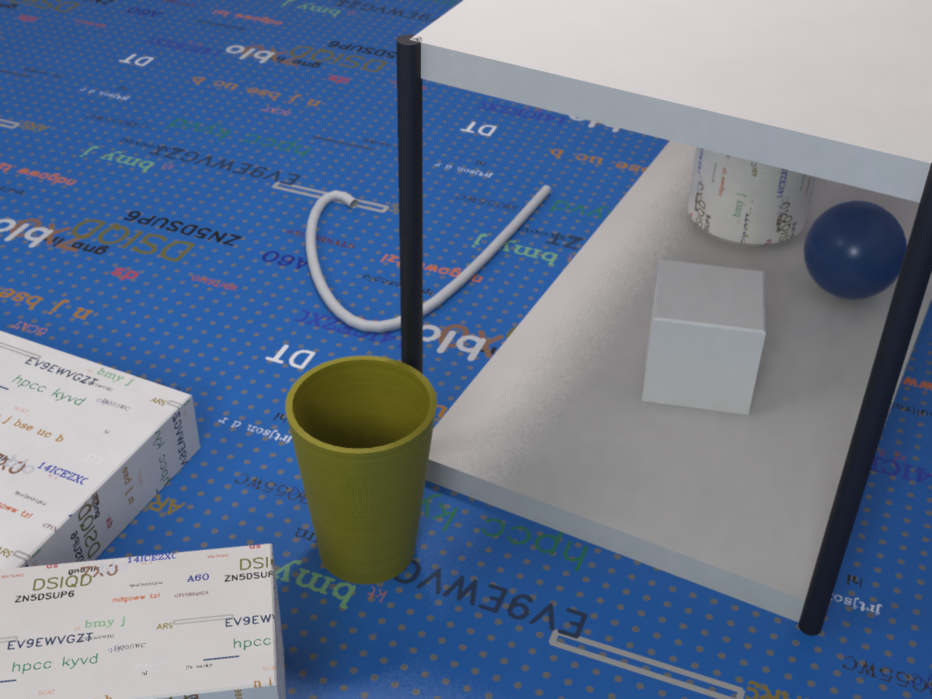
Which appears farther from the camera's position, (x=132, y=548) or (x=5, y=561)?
(x=132, y=548)

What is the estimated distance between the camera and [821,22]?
1.674 ft

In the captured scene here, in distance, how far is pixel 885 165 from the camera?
42.4 cm

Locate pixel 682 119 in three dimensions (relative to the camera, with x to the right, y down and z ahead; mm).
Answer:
(80, -85, 451)

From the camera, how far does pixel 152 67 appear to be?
101.7 cm

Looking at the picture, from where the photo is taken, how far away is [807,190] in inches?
30.32

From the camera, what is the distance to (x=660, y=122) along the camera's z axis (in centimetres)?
45.6

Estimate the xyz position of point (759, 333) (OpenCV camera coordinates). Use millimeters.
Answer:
(150, -8, 621)

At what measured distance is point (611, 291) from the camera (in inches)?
29.32

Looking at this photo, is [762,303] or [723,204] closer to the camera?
[762,303]

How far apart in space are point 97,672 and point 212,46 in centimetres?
71.7

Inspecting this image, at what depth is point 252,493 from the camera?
24.52 inches

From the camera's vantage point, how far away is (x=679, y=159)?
87.8cm

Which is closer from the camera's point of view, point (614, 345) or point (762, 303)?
point (762, 303)

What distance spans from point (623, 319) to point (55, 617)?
377 millimetres

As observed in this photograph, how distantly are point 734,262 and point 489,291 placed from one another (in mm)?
157

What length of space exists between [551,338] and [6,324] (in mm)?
328

